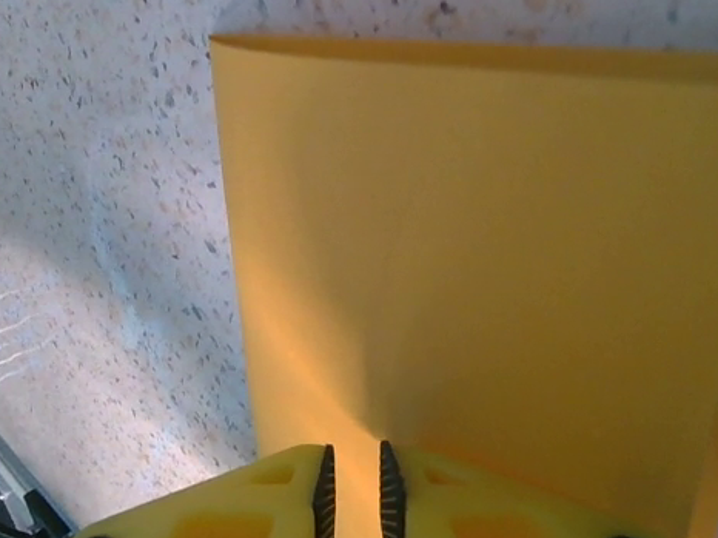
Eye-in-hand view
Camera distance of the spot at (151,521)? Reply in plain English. It's about 6.6 cm away.
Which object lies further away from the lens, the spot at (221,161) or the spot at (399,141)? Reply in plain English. The farther one is the spot at (221,161).
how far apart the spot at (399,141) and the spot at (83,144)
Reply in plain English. ~12.4 cm
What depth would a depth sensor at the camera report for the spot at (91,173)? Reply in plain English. Somewhere near 17.7 cm.
